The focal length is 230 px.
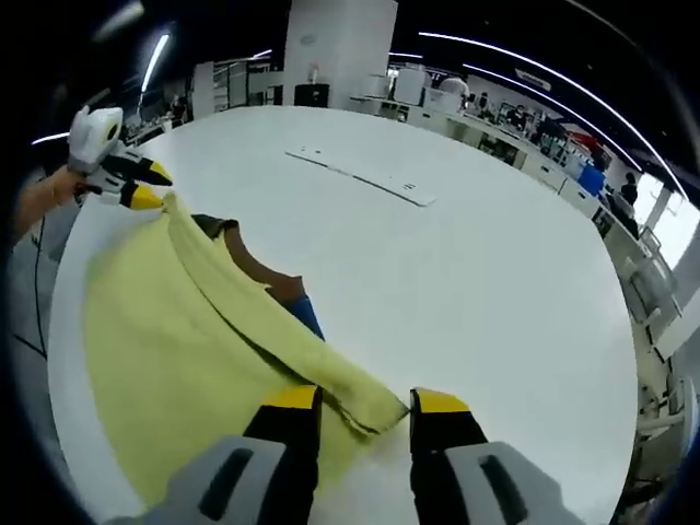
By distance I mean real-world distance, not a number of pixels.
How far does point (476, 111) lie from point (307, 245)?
5.325 m

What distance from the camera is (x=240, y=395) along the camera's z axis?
11.4cm

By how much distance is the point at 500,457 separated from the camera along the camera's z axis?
4.6cm

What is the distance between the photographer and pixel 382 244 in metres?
0.227

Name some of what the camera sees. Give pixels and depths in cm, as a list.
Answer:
- round white table (481, 295): 19.8 cm
- pale-yellow garment (185, 339): 12.9 cm

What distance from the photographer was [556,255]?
0.277m

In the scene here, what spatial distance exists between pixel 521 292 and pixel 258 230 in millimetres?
289

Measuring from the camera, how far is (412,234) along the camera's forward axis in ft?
0.807

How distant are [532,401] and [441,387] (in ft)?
0.286

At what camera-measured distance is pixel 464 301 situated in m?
0.191

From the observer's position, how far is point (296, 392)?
0.096m

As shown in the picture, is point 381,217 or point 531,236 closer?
point 381,217

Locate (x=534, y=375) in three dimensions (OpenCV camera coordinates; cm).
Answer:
(14.8, 8.1, 14.5)

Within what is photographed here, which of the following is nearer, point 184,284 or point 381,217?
point 184,284

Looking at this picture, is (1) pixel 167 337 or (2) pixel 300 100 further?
(2) pixel 300 100

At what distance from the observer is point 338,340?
0.507 ft

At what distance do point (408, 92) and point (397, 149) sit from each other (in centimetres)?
185.7

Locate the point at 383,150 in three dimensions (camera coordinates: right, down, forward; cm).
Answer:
(4.7, -28.3, 44.1)
